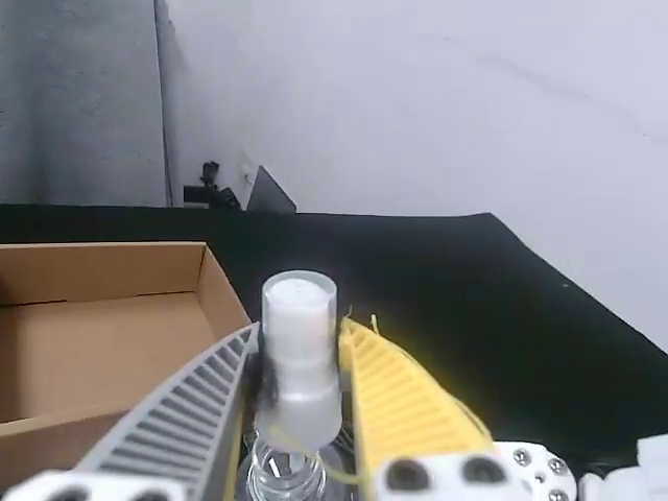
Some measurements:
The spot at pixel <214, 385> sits 0.10 metres from the camera.
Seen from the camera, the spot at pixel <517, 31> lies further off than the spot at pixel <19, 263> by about 0.45 metres.
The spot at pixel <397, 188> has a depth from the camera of 1.04 metres.
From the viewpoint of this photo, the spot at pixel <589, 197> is 0.71 metres away.
